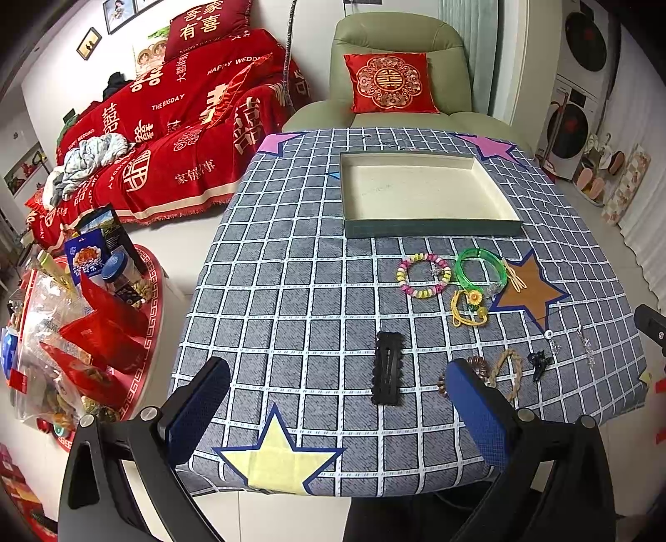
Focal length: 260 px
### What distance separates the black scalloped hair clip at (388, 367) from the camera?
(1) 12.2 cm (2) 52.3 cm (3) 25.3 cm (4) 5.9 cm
3

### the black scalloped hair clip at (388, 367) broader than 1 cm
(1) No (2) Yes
2

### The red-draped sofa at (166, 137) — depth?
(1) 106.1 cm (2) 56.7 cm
1

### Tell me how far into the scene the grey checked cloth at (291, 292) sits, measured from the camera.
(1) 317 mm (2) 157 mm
1

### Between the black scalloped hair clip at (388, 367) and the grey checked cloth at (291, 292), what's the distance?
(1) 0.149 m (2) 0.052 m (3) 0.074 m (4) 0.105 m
1

